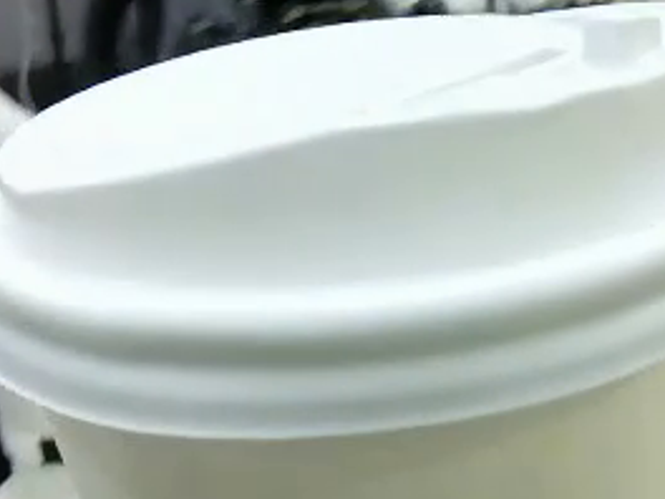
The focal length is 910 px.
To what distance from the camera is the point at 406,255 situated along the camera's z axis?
0.062 meters

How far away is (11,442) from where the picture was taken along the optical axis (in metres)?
0.742

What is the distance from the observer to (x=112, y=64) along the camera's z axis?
1.505ft

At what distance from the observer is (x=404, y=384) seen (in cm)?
6.0
